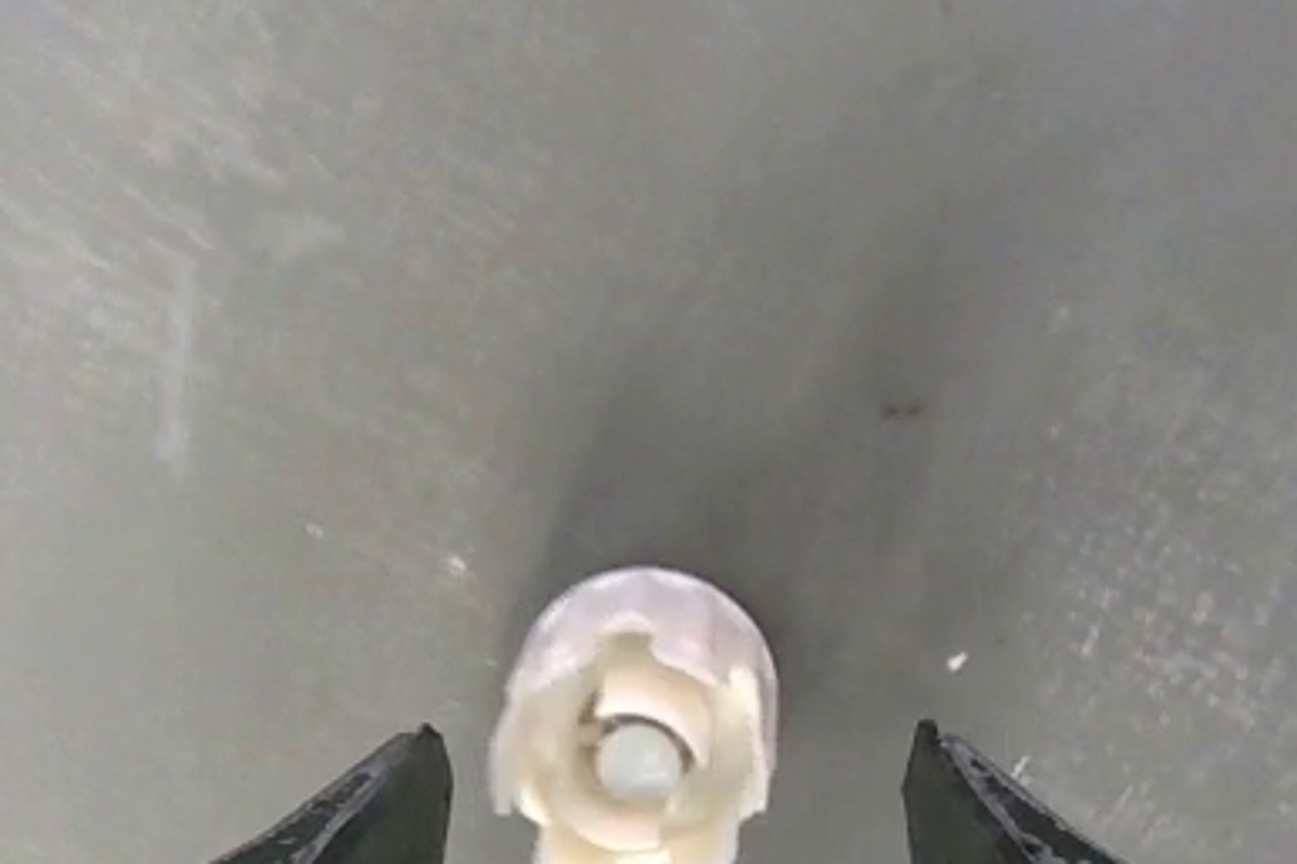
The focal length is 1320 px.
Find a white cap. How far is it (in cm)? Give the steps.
Location: (640, 697)
Edges: (495, 732), (774, 732)
Span in pixels = 774 − 495 = 279 px
True span ≈ 3.2 cm
Distance from the camera = focal length × true span ÷ span in pixels = 1320 × 3.2 ÷ 279 = 15.1 cm
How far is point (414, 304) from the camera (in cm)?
16.0
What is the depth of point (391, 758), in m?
0.132
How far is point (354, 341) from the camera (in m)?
0.162
